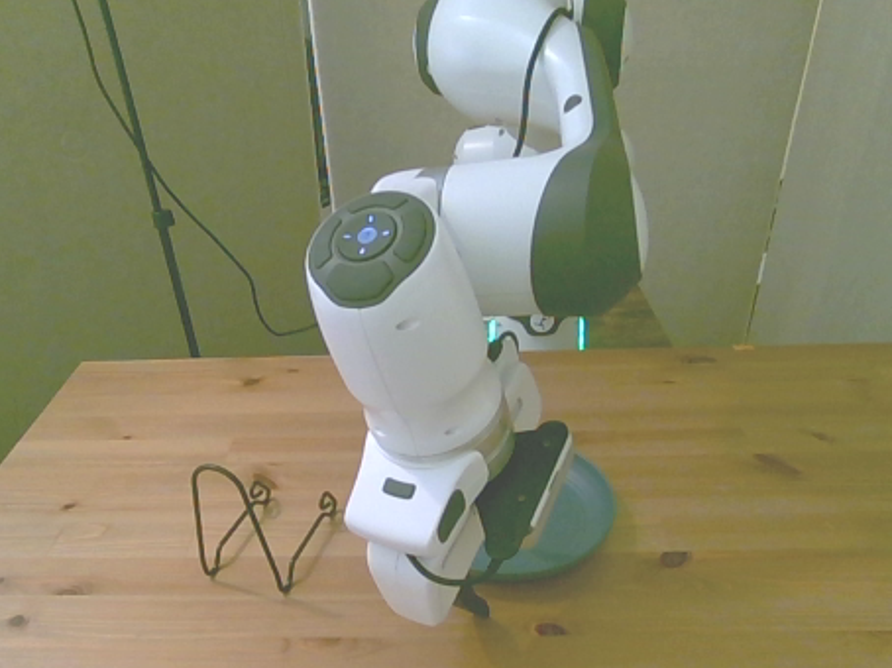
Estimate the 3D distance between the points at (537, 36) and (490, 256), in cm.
20.7
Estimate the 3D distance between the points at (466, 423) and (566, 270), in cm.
10.4
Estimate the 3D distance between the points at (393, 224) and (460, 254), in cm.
6.9
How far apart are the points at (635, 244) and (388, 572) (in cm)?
24.7
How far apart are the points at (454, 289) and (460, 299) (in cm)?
0.8
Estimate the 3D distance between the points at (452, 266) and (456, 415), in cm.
9.0
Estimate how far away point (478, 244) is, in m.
0.441
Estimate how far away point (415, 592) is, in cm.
48.2
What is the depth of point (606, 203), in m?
0.419
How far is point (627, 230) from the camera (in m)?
0.425
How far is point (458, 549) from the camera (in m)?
0.521
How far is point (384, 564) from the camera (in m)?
0.484
